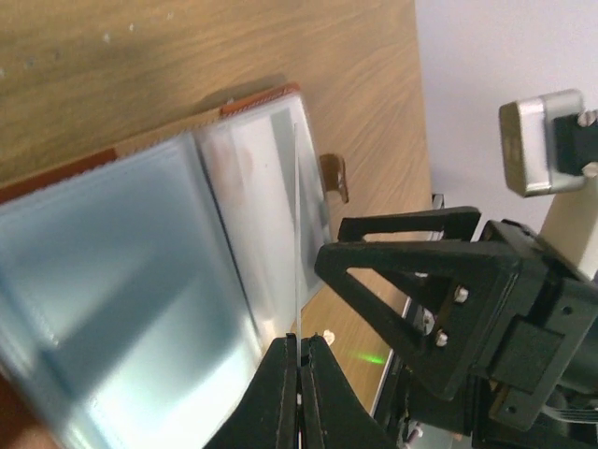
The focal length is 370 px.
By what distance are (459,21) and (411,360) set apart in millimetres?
415

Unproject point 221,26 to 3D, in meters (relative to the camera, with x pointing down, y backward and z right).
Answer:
(-0.075, -0.136, -0.028)

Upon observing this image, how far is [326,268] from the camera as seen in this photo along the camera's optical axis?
171mm

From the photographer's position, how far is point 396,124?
1.123 ft

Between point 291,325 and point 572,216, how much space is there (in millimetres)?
125

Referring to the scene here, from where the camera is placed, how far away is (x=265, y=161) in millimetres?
142

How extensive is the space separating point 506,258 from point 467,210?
7.8 centimetres

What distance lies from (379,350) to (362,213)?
130 mm

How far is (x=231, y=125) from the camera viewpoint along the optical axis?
0.126 metres

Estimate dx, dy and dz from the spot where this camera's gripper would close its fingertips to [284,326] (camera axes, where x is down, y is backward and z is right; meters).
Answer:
(0.009, -0.065, -0.006)

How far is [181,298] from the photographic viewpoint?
0.362ft

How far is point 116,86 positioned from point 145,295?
5.8 centimetres

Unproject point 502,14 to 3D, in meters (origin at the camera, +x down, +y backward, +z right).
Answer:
(-0.234, -0.396, 0.224)

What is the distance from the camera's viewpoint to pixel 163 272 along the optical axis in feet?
0.344

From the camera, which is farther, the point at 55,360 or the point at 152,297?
the point at 152,297

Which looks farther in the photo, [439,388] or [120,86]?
[439,388]

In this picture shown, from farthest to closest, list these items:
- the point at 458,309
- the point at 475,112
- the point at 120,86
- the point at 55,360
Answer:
the point at 475,112 > the point at 458,309 > the point at 120,86 > the point at 55,360

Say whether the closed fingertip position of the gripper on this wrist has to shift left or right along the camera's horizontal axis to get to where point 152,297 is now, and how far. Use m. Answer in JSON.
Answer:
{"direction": "left", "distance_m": 0.041}

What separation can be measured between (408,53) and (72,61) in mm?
358

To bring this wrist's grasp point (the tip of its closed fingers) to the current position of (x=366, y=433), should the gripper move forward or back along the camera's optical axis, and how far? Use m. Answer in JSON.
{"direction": "back", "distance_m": 0.043}

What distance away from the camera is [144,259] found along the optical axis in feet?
0.326

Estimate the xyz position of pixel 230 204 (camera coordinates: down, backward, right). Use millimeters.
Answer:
(-8, -128, -23)

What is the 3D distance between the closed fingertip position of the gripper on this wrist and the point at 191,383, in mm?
42

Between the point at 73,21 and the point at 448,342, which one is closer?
the point at 73,21

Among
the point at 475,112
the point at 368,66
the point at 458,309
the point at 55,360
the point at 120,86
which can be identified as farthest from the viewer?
the point at 475,112

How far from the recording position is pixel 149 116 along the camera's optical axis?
11.0 cm

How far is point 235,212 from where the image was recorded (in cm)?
13.0
